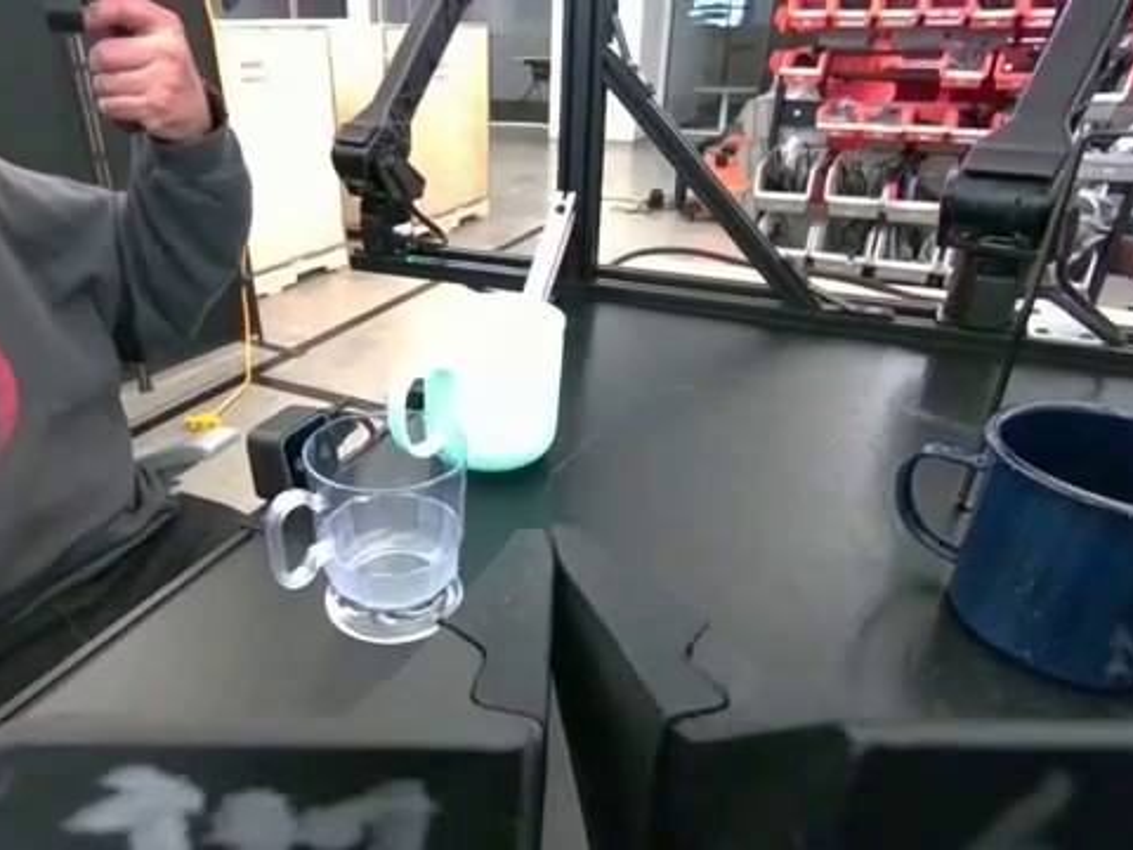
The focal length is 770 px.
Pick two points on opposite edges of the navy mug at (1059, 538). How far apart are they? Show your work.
True size ≈ 12.4 cm
Endpoints: (1059, 404), (1059, 678)
Size in the image = 678 - 404 = 274 px
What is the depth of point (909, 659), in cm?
33.4
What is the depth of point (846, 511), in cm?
43.5
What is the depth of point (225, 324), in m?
2.877
